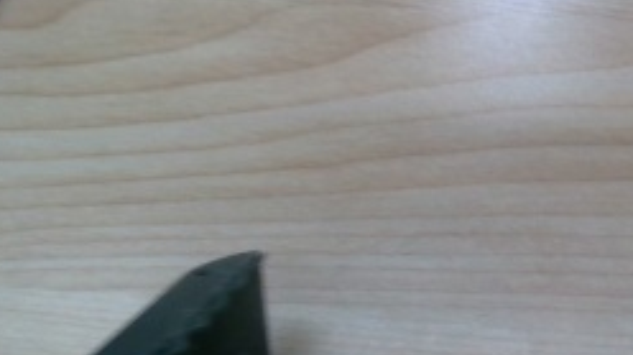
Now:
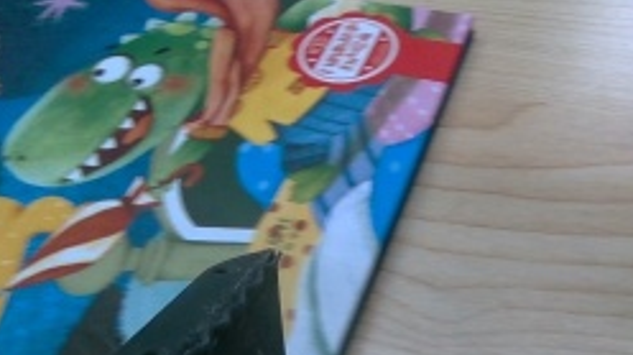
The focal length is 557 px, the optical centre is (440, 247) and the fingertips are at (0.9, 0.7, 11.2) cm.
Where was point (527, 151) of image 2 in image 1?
[67, 48]
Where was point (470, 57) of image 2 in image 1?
out of view
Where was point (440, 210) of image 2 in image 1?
out of view
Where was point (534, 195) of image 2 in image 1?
[60, 91]
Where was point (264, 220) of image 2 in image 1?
out of view
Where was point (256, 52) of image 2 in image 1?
out of view
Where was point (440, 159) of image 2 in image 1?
out of view
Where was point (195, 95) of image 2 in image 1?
out of view
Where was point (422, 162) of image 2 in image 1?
out of view
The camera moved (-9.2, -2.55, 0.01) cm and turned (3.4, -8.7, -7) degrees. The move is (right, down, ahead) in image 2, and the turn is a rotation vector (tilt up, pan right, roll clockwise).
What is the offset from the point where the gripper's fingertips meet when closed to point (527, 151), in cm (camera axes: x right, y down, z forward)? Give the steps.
Same point in image 1: (67, 48)
Lens distortion: small
Without the rotation = (67, 48) rotated by (-3.4, 8.7, 7) degrees = (206, 64)
Disparity in x = 206 - 527 = -321 px
Pixels from centre = 206 - 440 = -234 px
Depth = (focal length * move right - pixels from centre * move ahead) / disparity = (557 * (-9.2) - (-234) * 0.01) / (-321) = (-5124.4 - (-2.34)) / (-321) = -5122.06 / (-321) = 16.0 cm
Right of the camera = (x - centre x) * depth / focal length = (527 - 440) * 16.0 / 557 = 2.5 cm
Down from the camera = (y - centre y) * depth / focal length = (151 - 247) * 16.0 / 557 = -2.8 cm
From the fingertips = (right, down, depth) - fingertips = (2.5, -2.8, 16.0) - (0.9, 0.7, 11.2) = (1.6, -3.5, 4.8) cm
Between the fingers? no
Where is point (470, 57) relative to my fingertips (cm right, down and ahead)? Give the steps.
Same point in image 1: out of view, so can't triangulate
Depth by eye ~ 18.1 cm
Right of the camera = (x - centre x) * depth / focal length = (470 - 440) * 18.1 / 557 = 1.0 cm
Down from the camera = (y - centre y) * depth / focal length = (57 - 247) * 18.1 / 557 = -6.2 cm
From the fingertips = (right, down, depth) - fingertips = (1.0, -6.2, 18.1) - (0.9, 0.7, 11.2) = (0.1, -6.9, 6.9) cm
Between the fingers? no
